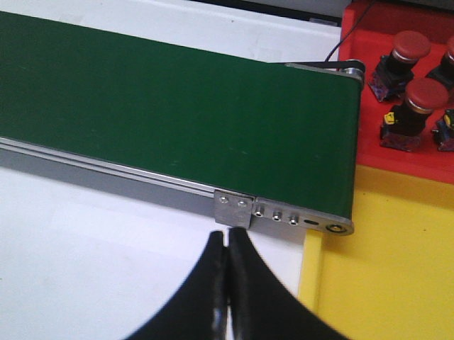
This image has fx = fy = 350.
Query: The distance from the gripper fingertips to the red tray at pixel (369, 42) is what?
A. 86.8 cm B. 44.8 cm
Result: B. 44.8 cm
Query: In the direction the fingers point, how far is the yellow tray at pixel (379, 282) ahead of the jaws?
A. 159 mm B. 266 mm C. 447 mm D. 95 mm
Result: A. 159 mm
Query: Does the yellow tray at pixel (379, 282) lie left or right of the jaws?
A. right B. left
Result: A. right
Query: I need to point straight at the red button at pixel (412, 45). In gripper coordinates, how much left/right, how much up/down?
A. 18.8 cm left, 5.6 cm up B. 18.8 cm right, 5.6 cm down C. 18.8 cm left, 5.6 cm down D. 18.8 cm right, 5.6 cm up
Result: D. 18.8 cm right, 5.6 cm up
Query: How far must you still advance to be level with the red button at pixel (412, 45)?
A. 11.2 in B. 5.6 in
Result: A. 11.2 in
